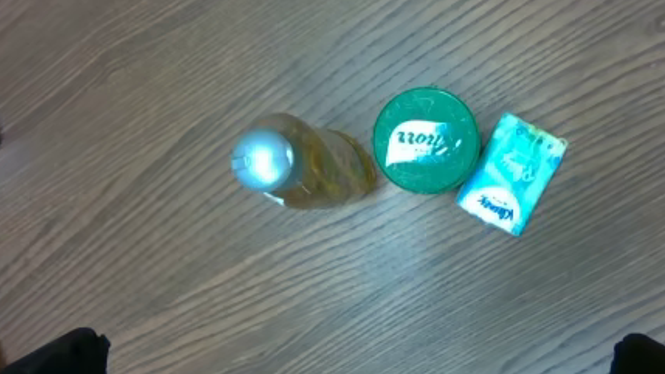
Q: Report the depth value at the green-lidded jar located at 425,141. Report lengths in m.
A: 0.293 m
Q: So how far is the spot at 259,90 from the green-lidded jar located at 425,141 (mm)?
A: 175 mm
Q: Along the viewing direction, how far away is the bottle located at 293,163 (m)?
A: 0.239 m
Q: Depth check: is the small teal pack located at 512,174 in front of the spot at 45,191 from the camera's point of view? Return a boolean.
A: true
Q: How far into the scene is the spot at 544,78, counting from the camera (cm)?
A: 35.7 cm
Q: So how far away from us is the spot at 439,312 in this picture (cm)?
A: 38.0 cm
